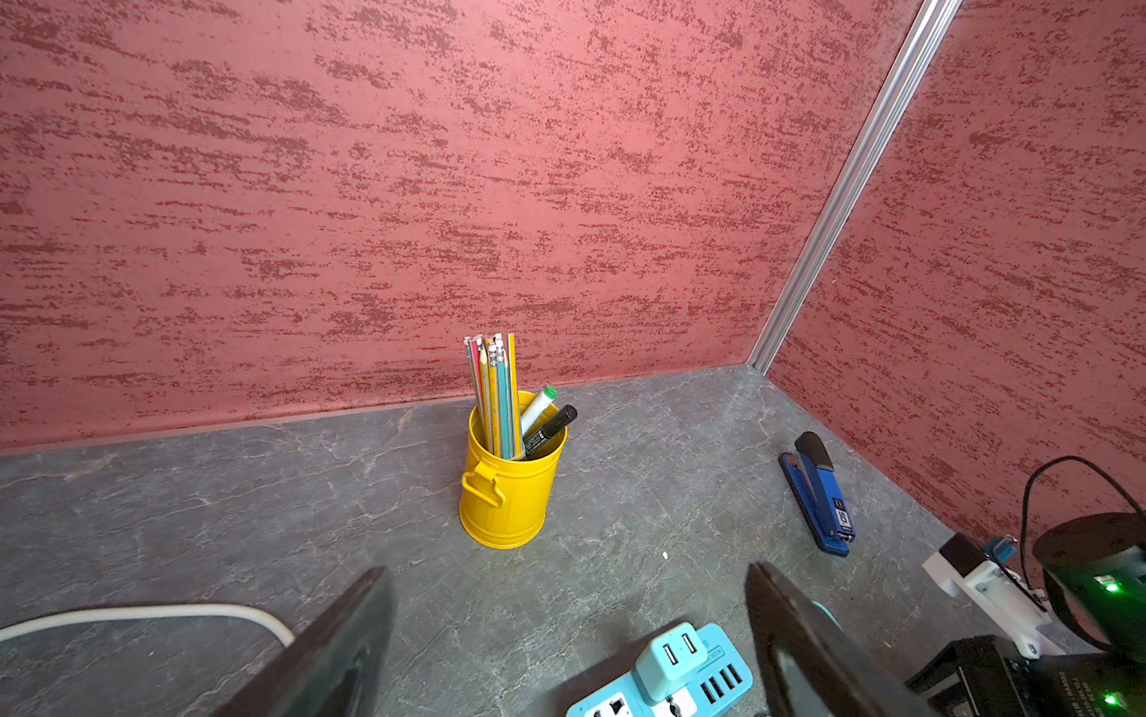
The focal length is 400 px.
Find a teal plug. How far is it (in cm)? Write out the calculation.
Pixel: (674, 655)
Opposite edges: (637, 683), (701, 640)
Span in the image = √((701 - 637)² + (683 - 640)²) = 77 px
Actual span ≈ 5.6 cm
Distance from the camera = focal length × actual span / span in the image = 400 × 5.6 / 77 = 29.1 cm
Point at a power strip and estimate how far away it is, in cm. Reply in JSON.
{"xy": [722, 680], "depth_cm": 32.0}
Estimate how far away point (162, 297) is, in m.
0.380
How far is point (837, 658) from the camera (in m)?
0.066
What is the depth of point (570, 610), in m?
0.367
